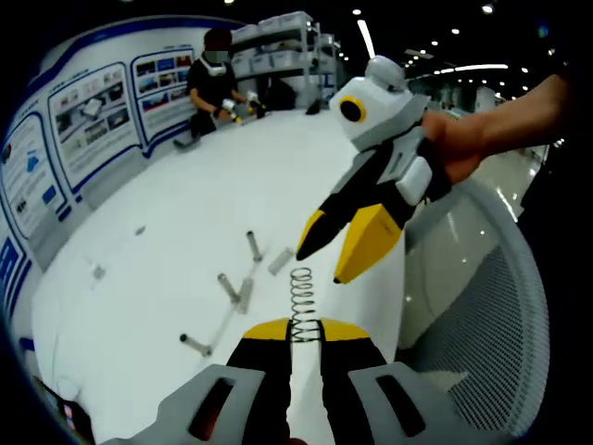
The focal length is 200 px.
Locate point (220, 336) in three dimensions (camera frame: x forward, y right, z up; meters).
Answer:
(0.215, -0.105, -0.144)

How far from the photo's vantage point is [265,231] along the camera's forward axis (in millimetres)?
365

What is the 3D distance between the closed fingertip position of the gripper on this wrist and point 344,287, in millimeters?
161

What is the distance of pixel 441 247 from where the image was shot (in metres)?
0.260

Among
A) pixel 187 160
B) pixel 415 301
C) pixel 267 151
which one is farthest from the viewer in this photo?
pixel 187 160

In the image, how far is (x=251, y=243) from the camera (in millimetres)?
283

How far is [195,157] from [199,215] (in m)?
0.537

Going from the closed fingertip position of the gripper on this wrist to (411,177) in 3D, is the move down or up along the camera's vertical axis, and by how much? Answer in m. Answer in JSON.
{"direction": "up", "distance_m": 0.091}

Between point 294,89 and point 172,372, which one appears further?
point 294,89

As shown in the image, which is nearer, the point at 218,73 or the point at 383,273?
the point at 383,273

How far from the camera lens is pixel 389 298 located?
243 millimetres

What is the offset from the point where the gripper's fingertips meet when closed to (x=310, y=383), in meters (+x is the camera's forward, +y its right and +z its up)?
(0.054, 0.008, -0.116)

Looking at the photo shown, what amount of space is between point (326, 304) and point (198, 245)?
0.858 ft

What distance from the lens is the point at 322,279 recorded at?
27.8 centimetres

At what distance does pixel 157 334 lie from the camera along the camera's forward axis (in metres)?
0.206

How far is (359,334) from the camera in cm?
8.4

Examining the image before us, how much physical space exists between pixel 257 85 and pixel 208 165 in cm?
291.5

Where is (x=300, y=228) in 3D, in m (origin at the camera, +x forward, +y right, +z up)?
(0.363, 0.001, -0.002)

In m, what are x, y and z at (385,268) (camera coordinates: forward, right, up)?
(0.281, 0.133, -0.064)

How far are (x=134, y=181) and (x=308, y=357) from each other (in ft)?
3.458

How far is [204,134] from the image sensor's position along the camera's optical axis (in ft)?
4.082

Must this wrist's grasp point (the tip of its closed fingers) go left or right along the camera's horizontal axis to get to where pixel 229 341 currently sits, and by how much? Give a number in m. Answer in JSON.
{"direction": "left", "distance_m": 0.095}

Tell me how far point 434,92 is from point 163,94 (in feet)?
21.291

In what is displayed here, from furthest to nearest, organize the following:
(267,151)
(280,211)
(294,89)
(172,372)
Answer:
(294,89), (267,151), (280,211), (172,372)

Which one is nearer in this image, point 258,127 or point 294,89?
point 258,127

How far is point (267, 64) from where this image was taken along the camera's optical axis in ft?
5.998

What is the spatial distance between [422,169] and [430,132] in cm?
5.4
